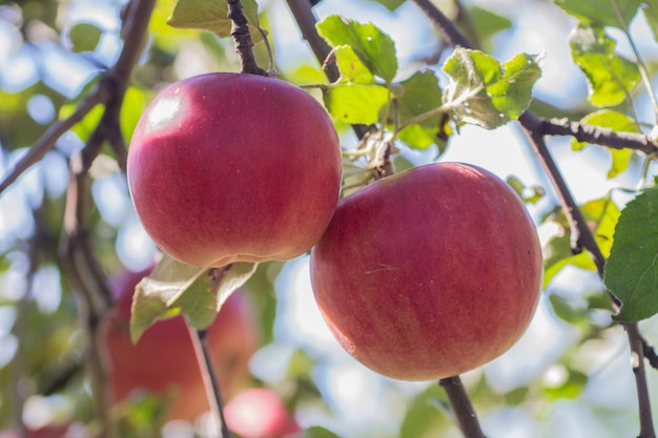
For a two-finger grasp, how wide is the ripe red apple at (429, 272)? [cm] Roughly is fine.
8 cm
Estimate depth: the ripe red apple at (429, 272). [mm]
432 mm
